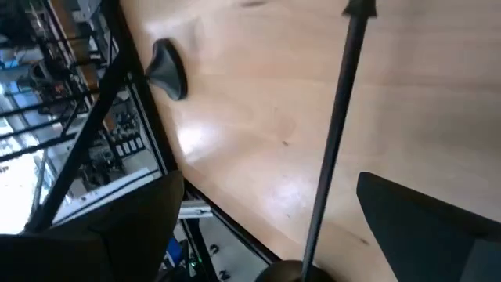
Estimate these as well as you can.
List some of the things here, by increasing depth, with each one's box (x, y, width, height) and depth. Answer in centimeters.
1. black rod: [185, 179, 96, 86]; 29.7 cm
2. black rod: [25, 53, 102, 180]; 37.2 cm
3. black metal frame: [25, 0, 255, 282]; 37.5 cm
4. black rod: [70, 58, 33, 11]; 142.3 cm

